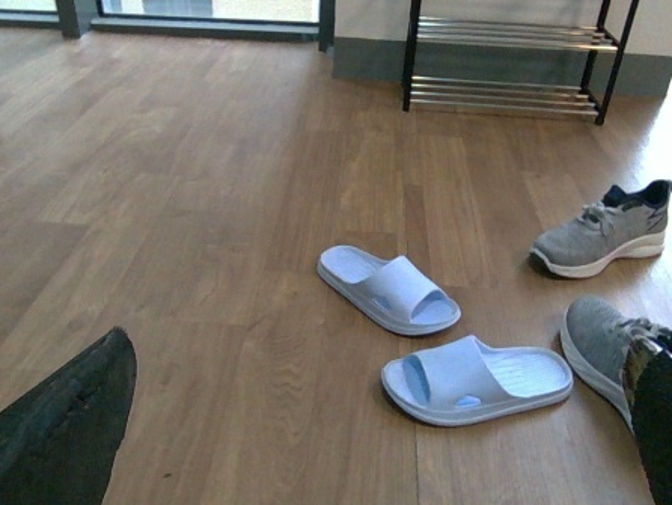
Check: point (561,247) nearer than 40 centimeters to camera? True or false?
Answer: False.
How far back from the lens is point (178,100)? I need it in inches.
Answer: ~60.0 inches.
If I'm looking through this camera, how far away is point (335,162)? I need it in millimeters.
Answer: ~1243 millimeters.
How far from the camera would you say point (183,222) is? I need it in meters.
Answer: ~1.044 meters.
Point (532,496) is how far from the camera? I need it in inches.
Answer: ~25.2 inches.
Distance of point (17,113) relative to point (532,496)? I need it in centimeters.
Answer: ~139.8 centimeters.
